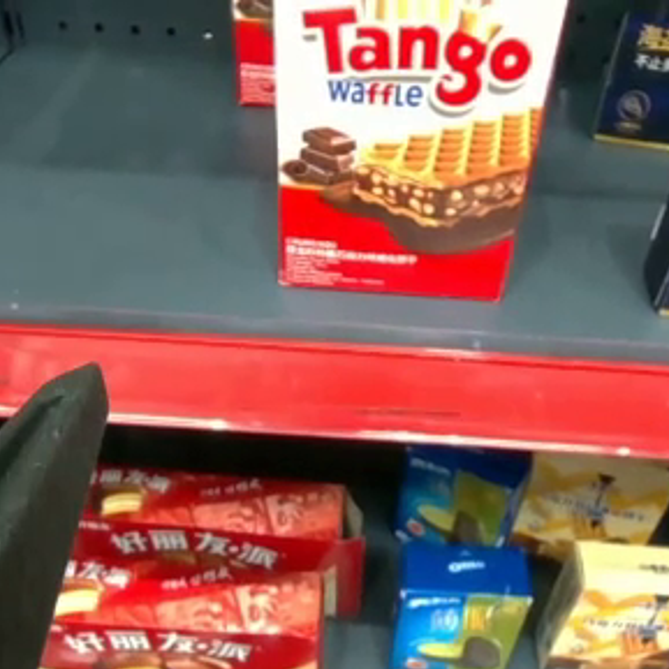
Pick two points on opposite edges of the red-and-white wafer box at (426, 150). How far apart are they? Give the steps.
Actual size ≈ 8.9 cm
Endpoints: (278, 150), (535, 150)
Size in pixels = 535 - 278 = 257 px
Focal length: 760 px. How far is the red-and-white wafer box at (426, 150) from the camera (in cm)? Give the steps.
Distance = focal length × actual size / size in pixels = 760 × 8.9 / 257 = 26.3 cm
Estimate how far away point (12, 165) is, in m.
0.37
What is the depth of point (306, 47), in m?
0.24
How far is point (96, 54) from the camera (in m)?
0.46
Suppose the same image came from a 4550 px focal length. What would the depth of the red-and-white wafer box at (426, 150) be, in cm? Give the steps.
Distance = focal length × actual size / size in pixels = 4550 × 8.9 / 257 = 157.6 cm
